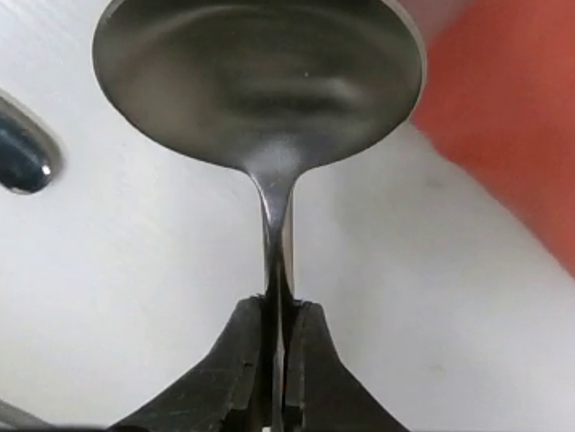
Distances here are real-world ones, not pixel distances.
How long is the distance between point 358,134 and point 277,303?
42 millimetres

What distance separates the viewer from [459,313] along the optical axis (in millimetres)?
205

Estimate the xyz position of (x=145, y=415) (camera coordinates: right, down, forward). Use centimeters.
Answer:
(-1.9, 2.6, 8.3)

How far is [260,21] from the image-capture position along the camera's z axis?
0.11 metres

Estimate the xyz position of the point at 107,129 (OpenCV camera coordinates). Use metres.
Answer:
(-0.047, -0.022, 0.165)

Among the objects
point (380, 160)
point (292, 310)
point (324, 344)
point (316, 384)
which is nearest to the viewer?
point (316, 384)

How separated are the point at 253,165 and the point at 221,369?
4.0 centimetres

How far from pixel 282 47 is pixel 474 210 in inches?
3.69

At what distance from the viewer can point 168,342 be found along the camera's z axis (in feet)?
0.69

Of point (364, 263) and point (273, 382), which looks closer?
point (273, 382)

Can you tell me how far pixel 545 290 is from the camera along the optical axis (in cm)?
19.9

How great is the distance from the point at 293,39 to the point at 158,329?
0.13m

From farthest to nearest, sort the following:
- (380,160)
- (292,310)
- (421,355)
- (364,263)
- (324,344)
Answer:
(421,355)
(364,263)
(380,160)
(292,310)
(324,344)

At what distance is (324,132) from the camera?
0.12 m

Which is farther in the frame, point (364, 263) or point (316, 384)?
point (364, 263)

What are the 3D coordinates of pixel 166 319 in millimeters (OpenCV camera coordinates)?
(-39, 34, 205)

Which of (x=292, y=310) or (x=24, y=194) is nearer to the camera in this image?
(x=292, y=310)

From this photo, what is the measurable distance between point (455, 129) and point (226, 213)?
0.07 metres

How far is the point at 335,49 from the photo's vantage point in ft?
0.36

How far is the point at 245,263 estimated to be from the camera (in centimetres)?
19.2

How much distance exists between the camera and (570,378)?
0.22 metres

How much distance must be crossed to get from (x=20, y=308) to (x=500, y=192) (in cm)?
15.1

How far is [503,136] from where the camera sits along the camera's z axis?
0.16 meters
